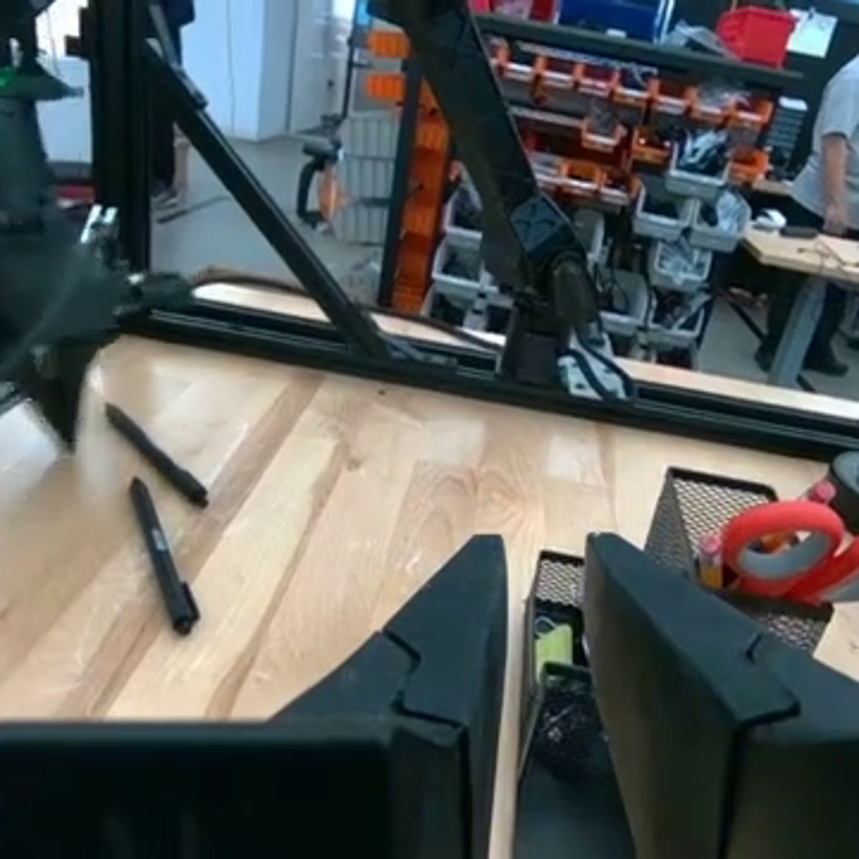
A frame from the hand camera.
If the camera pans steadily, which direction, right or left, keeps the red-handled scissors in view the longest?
Right.

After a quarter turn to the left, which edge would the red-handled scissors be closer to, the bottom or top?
Top.

